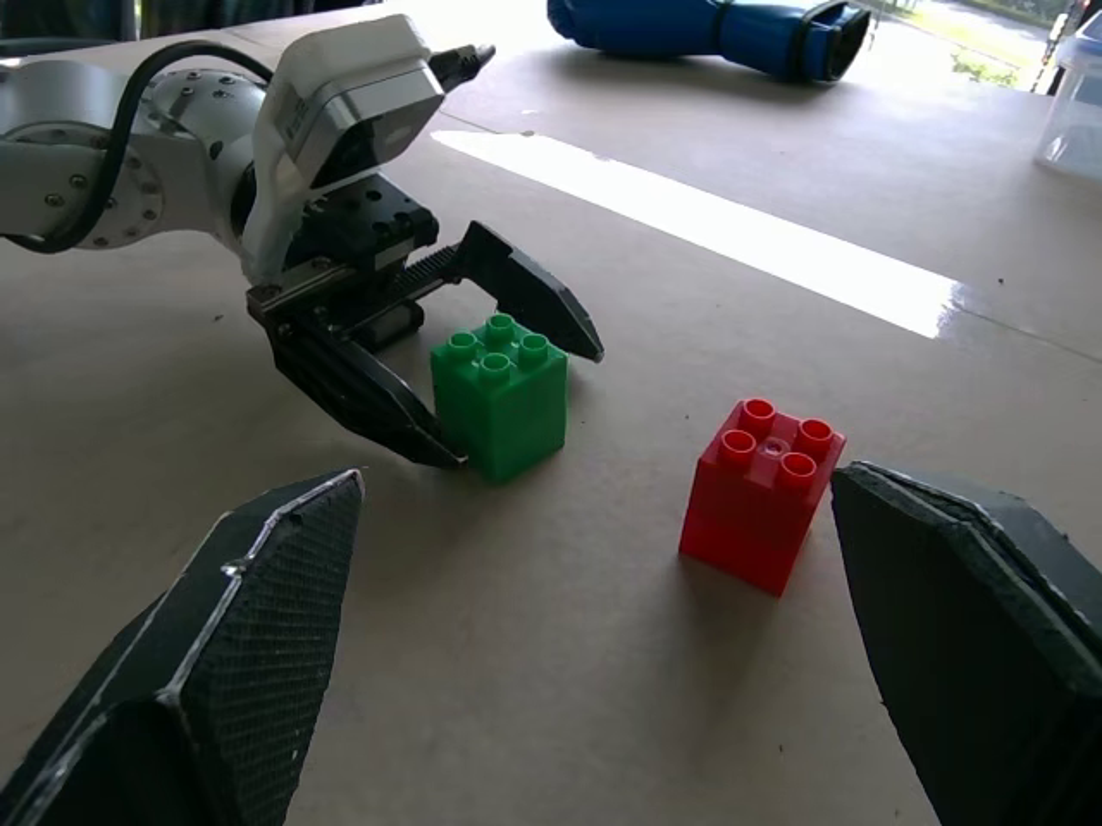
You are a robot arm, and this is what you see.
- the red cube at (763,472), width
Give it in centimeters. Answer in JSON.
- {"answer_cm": 3.0}
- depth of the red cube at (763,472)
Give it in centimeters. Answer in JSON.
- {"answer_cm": 17.5}
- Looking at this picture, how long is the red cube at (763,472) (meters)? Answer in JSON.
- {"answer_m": 0.046}
